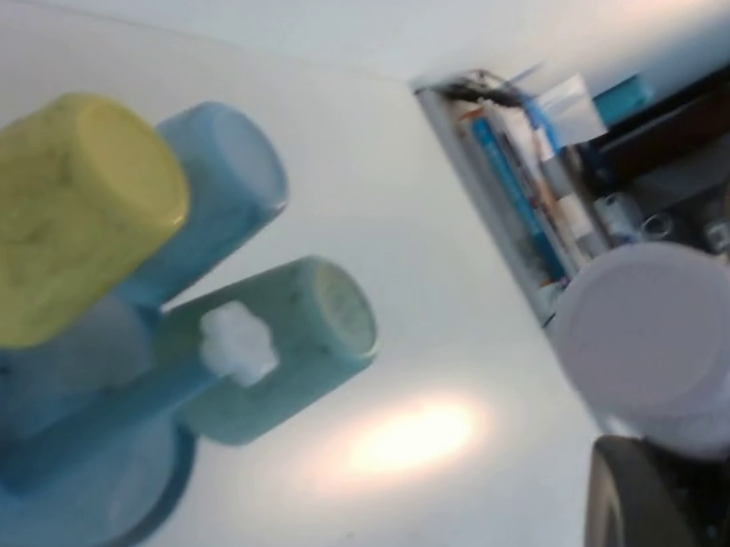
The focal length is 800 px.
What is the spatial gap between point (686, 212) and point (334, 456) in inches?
104.13

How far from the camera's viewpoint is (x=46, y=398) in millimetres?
388

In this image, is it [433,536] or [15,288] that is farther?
[433,536]

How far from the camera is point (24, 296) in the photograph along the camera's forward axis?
0.945 ft

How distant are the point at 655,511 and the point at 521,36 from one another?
48.39 inches

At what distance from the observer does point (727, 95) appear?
277.6cm

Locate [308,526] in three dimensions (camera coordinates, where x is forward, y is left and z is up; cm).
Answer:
(51.0, 3.6, -16.1)

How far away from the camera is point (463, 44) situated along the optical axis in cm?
113.6

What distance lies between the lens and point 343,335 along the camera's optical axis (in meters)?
0.349

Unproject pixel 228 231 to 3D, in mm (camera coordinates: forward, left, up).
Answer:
(352, 59, 18)

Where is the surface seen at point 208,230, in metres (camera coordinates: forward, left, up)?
(0.347, 0.067, 0.019)

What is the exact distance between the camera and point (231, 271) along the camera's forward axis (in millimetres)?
588

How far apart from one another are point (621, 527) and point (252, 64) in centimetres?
75.9

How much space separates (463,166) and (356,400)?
61.4cm

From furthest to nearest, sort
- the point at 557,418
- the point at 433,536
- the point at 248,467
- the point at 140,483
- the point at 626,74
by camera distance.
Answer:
the point at 626,74 > the point at 557,418 > the point at 433,536 > the point at 248,467 > the point at 140,483

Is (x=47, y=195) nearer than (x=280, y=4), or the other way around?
(x=47, y=195)

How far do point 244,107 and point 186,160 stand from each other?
1.346ft

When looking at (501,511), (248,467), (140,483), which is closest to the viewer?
(140,483)

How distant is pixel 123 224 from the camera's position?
27.2 centimetres

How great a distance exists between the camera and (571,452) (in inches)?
39.13

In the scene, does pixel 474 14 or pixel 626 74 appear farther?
pixel 626 74

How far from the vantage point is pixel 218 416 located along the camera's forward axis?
0.361m

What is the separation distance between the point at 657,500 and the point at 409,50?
1003 millimetres
